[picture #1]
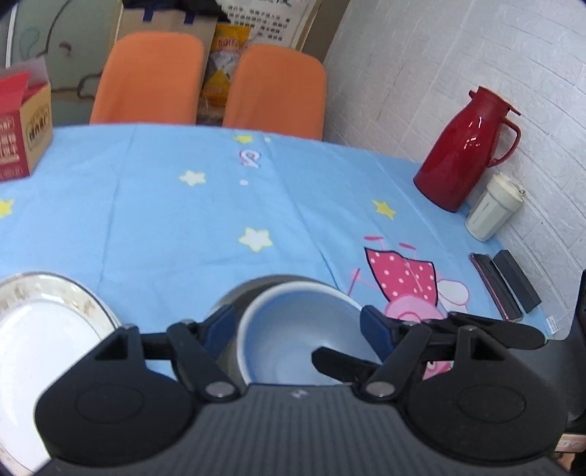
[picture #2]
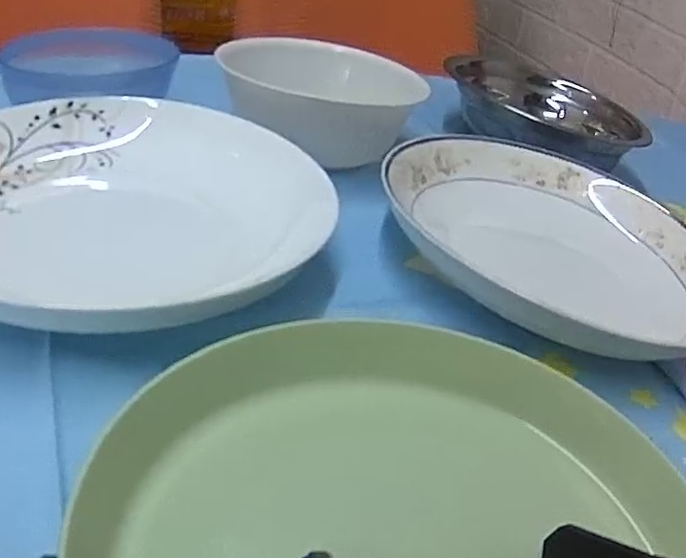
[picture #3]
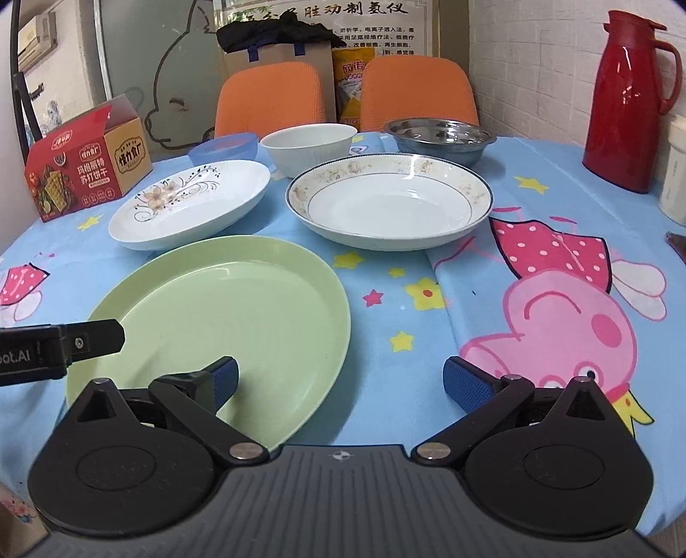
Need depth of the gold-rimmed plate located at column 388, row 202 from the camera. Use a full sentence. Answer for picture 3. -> The gold-rimmed plate located at column 388, row 202 appears at a camera distance of 294 mm.
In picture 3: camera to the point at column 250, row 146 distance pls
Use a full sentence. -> The distance between the lens and the point at column 250, row 146 is 372 mm.
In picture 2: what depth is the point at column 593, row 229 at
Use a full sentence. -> The camera depth at the point at column 593, row 229 is 365 mm.
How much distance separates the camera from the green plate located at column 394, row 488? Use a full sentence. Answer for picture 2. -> Seen from the camera, the green plate located at column 394, row 488 lies at a depth of 190 mm.
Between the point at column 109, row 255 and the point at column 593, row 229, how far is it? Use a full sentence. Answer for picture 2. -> The segment joining the point at column 593, row 229 and the point at column 109, row 255 has a length of 245 mm.
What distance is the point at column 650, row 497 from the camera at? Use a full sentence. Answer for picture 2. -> The point at column 650, row 497 appears at a camera distance of 191 mm.
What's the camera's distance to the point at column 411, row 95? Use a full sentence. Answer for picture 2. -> Measured from the camera, the point at column 411, row 95 is 388 mm away.
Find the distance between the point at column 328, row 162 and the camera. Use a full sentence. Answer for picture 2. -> The point at column 328, row 162 lies at roughly 361 mm from the camera.
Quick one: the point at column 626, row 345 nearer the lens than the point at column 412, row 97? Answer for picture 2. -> Yes.
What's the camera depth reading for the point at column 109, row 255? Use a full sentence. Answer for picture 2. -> The camera depth at the point at column 109, row 255 is 263 mm.
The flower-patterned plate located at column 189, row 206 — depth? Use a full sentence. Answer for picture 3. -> The range from the camera to the flower-patterned plate located at column 189, row 206 is 330 mm.
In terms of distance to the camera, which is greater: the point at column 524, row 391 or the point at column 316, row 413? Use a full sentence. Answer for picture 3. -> Seen from the camera, of the point at column 524, row 391 and the point at column 316, row 413 the further one is the point at column 316, row 413.
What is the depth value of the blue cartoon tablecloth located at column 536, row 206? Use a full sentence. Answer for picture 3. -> The image puts the blue cartoon tablecloth located at column 536, row 206 at a depth of 285 mm.
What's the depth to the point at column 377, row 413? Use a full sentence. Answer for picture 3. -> The camera depth at the point at column 377, row 413 is 139 mm.
